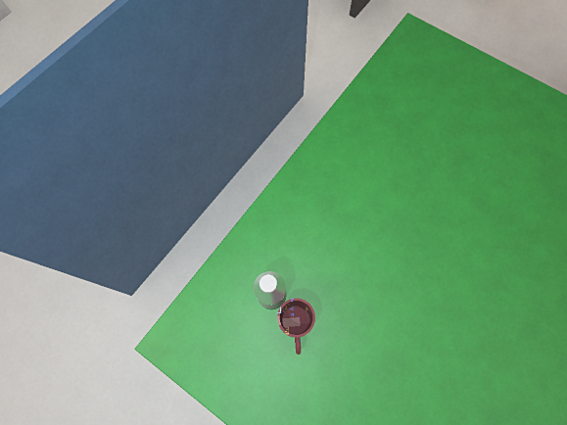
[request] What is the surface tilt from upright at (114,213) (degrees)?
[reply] 0 deg
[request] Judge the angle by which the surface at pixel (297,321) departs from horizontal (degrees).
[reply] 0 deg
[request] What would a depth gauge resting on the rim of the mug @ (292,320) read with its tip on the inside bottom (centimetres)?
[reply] 7 centimeters
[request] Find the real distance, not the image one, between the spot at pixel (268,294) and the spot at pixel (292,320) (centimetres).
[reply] 13 centimeters
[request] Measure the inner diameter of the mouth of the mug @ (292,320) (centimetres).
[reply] 6 centimeters
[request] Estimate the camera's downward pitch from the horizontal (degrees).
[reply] 69 deg
